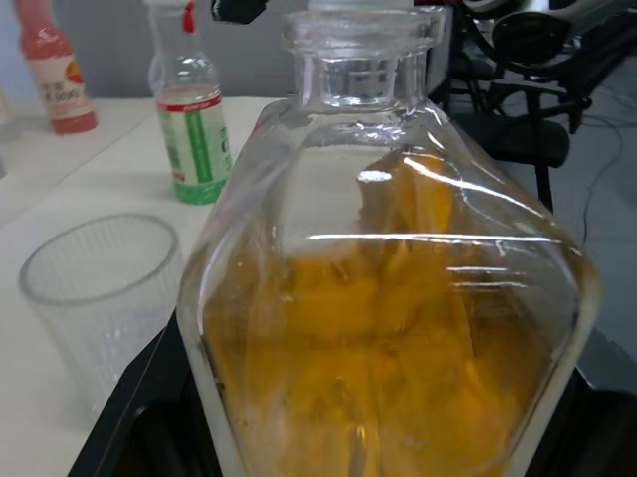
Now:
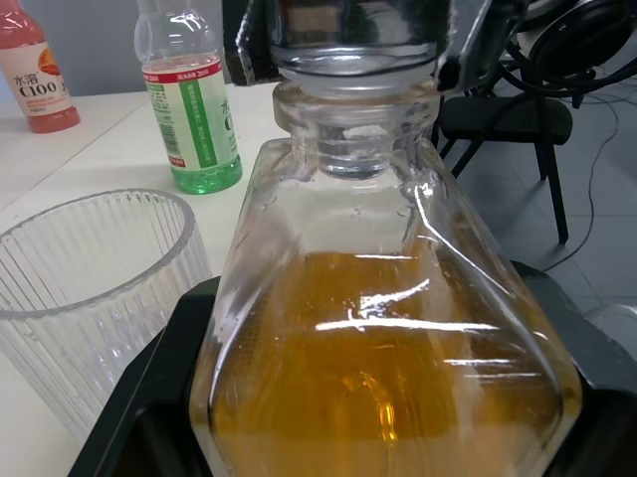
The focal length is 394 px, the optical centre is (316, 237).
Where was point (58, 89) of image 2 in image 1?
[80, 96]
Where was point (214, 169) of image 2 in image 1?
[210, 184]
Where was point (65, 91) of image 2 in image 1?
[86, 97]
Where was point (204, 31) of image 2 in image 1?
[208, 69]
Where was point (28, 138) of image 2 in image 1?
[50, 138]
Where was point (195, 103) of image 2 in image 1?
[197, 130]
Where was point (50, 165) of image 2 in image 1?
[69, 167]
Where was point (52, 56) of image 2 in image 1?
[77, 66]
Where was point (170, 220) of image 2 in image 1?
[162, 241]
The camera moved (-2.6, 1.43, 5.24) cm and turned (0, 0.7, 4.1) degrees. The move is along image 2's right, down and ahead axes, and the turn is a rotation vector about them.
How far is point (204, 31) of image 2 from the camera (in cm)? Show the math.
In image 1: (208, 69)
Lens distortion: small
With the camera's turn undone = (208, 69) rotated by (0, -0.7, -4.1) degrees = (191, 77)
Parallax in y = 77 − 31 = 46 px
Pixels from centre = 77 − 237 = -160 px
Depth = (focal length × move down − pixels from centre × move ahead) / parallax = (394 × 1.43 − (-160) × 5.24) / 46 = (563.42 − (-838.4)) / 46 = 1401.82 / 46 = 30.5 cm
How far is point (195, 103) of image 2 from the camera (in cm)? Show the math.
In image 1: (197, 130)
Lens distortion: small
With the camera's turn undone = (197, 130) rotated by (0, -0.7, -4.1) degrees = (184, 139)
Parallax in y = 139 − 103 = 36 px
Pixels from centre = 139 − 237 = -98 px
Depth = (focal length × move down − pixels from centre × move ahead) / parallax = (394 × 1.43 − (-98) × 5.24) / 36 = (563.42 − (-513.52)) / 36 = 1076.94 / 36 = 29.9 cm
